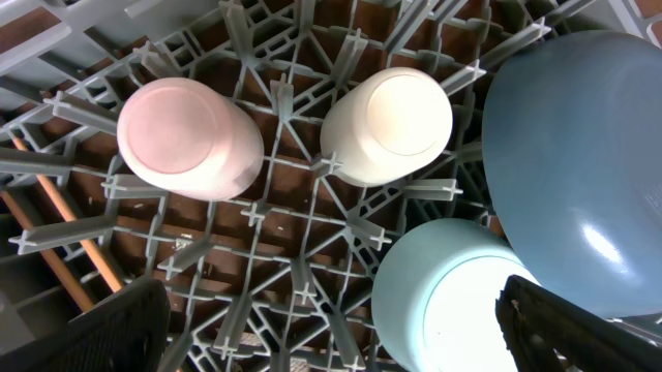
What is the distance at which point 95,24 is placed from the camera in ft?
0.704

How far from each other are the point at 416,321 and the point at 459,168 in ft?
0.453

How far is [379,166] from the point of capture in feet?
0.614

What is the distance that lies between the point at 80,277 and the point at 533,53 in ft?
1.168

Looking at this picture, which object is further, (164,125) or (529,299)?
(164,125)

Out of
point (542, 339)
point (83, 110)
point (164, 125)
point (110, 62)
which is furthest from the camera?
point (110, 62)

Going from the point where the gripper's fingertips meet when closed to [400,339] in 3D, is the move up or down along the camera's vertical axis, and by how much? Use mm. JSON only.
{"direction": "down", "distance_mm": 61}

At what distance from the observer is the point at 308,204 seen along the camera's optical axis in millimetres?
275

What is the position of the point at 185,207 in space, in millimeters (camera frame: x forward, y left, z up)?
(271, 115, -18)

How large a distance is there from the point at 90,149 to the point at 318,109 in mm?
183

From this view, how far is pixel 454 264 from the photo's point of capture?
0.658 ft

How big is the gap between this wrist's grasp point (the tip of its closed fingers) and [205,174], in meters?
0.105

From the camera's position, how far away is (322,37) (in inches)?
10.73

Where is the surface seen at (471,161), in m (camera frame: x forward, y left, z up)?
(0.279, -0.120, 0.019)

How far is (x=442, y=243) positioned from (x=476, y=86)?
139mm

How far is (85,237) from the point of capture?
0.221 meters

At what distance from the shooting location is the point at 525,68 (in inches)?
8.36

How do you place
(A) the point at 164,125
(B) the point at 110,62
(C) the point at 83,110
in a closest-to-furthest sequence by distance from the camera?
(A) the point at 164,125 < (C) the point at 83,110 < (B) the point at 110,62

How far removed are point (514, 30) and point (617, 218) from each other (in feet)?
0.623

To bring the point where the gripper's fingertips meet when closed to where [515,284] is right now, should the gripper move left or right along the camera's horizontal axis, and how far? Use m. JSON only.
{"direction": "right", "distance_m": 0.048}

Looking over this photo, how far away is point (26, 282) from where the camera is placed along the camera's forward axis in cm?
22.7

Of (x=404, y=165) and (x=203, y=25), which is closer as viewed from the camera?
(x=404, y=165)

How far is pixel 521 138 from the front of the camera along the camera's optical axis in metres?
0.195

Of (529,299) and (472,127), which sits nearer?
(529,299)

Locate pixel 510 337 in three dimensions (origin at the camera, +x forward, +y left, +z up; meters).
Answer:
(0.085, -0.047, -0.039)

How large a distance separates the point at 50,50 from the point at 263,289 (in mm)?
221

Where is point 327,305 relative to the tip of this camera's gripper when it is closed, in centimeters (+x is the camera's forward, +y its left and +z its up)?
(17.6, 0.0, -6.3)
